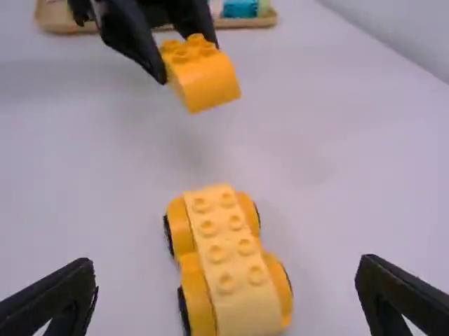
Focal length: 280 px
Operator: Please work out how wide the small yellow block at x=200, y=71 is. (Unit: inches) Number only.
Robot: 1.5
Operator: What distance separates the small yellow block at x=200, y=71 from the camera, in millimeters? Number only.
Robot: 146
